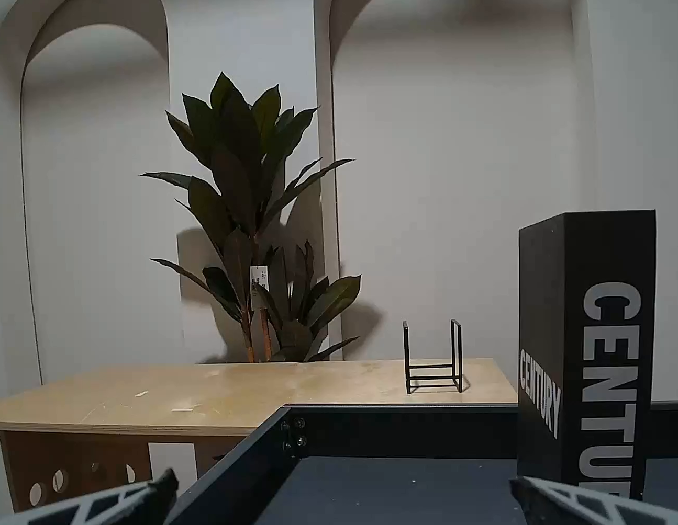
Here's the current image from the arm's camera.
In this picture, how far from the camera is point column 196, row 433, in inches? 34.5
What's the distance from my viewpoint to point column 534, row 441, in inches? 12.8
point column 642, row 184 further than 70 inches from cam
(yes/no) No
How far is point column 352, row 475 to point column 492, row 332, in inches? 50.4
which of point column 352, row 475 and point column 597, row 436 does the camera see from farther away point column 352, row 475
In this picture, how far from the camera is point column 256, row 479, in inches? 15.6
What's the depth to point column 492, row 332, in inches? 64.2
